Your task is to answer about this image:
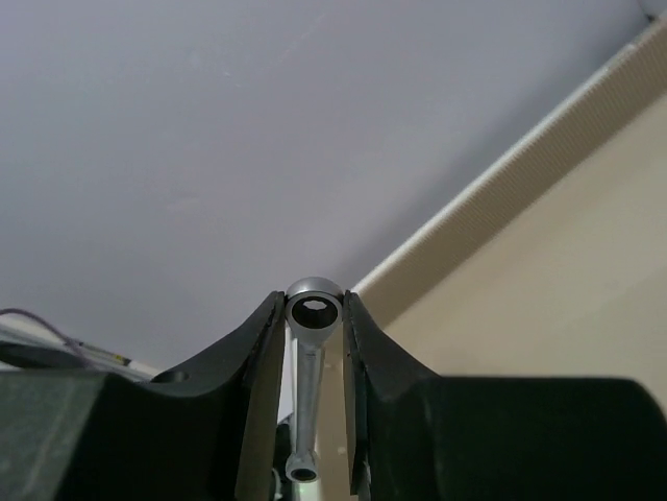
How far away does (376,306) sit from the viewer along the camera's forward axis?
0.30m

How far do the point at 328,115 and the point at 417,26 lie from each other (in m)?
0.16

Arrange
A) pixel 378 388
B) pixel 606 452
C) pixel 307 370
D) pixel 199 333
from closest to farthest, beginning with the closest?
pixel 606 452
pixel 378 388
pixel 307 370
pixel 199 333

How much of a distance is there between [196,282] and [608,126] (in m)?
0.66

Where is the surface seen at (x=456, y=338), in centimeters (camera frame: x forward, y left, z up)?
(25.0, -7.6, -5.0)

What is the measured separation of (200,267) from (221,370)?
2.209 feet

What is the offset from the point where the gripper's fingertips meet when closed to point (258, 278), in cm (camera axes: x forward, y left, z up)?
(59.6, 13.0, -2.2)

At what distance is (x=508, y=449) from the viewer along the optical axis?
3.0cm

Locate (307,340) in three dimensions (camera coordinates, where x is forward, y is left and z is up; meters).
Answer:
(0.158, 0.010, -0.032)

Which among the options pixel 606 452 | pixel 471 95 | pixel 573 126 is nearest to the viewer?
pixel 606 452

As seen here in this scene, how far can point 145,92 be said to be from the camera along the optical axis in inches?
20.73

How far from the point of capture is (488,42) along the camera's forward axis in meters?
0.53

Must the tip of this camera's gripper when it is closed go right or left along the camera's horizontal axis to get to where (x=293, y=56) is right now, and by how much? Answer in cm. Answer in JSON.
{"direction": "left", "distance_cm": 4.5}

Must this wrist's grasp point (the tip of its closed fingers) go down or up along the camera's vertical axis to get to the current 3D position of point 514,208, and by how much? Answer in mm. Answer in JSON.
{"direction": "up", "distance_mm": 47}

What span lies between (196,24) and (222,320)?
1.709 feet

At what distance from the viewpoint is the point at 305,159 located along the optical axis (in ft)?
2.00

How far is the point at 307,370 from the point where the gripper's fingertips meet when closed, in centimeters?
4.1

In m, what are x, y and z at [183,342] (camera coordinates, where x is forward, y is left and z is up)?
(0.834, 0.307, -0.176)

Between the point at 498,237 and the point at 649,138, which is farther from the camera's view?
the point at 498,237

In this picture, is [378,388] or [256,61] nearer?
[378,388]

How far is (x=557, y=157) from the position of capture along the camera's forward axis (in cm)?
24.0

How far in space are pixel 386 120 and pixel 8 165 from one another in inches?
21.13

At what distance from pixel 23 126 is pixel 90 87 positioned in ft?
0.37

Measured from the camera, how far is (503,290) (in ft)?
0.78

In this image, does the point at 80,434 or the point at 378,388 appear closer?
the point at 80,434

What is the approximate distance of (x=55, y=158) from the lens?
56.8 cm

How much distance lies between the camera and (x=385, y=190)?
2.151 ft
